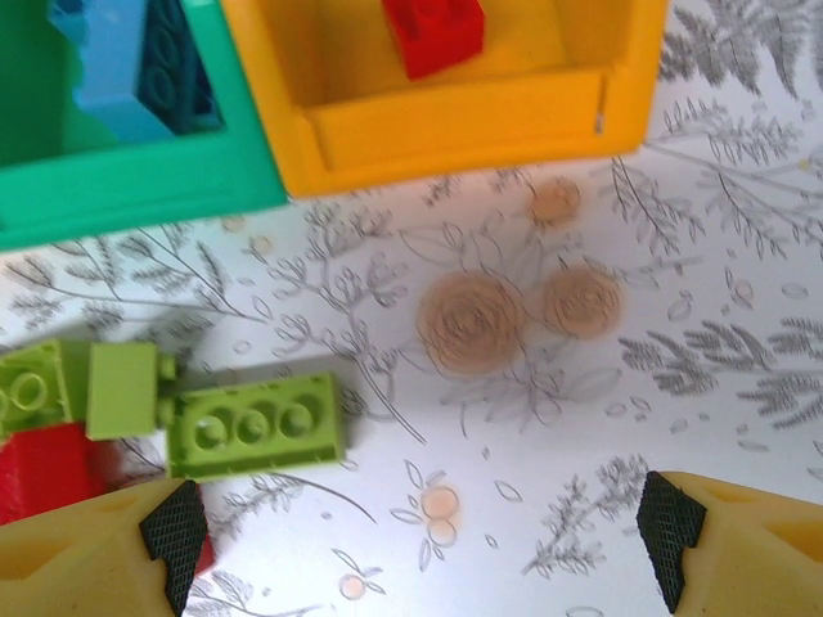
- Which direction, right or left from the camera's perspective, does the light green lego at (126, 405) travel if someone pushes it directly toward the light green studded plastic brick at (284, 423)?
- Right.
- Sliding the light green lego at (126, 405) toward the red lego at (439, 32)? Push it right or left, as the camera sees it?
- Right.
- If a scanner bar swept this photo starting at its right side, which would it pass over later, the light green studded plastic brick at (284, 423) or the red lego at (439, 32)?
- The light green studded plastic brick.
- In top-left-origin pixel coordinates, would checking whether the y of the light green studded plastic brick at (284, 423) exceeds the y of the red lego at (439, 32) return true?
- Yes.
